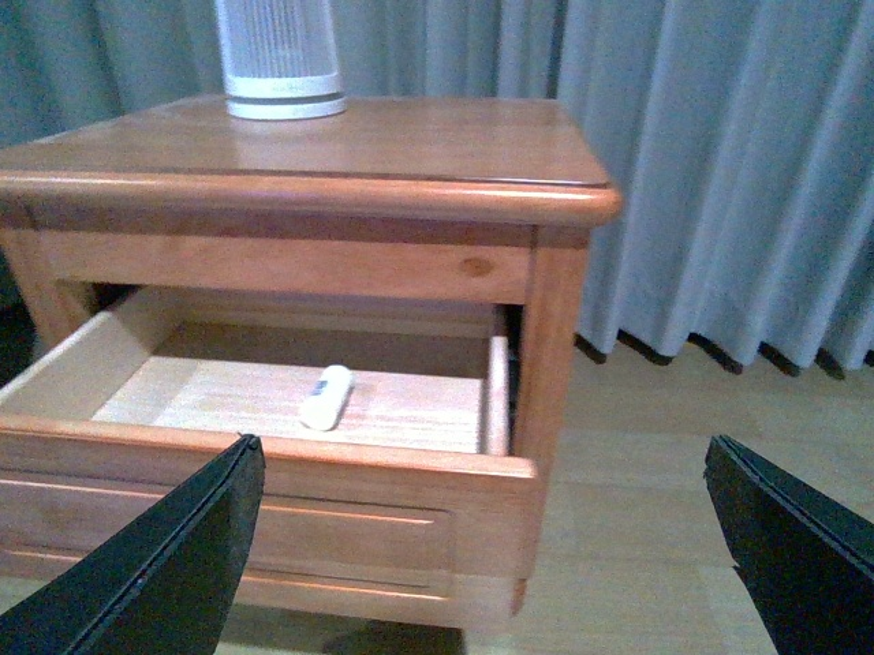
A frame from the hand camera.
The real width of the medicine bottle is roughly 33 mm.
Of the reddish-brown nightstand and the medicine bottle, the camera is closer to the reddish-brown nightstand.
